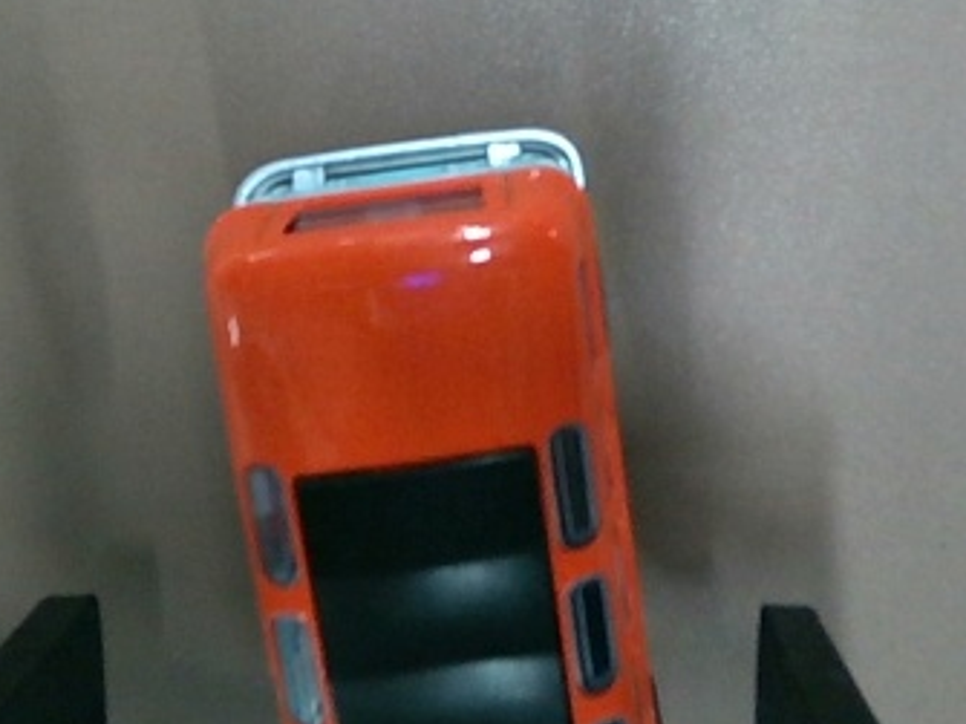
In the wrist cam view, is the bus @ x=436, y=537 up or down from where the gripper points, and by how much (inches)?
Go 1.1 in up.
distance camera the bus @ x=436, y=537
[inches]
Looks like 5.1 in.
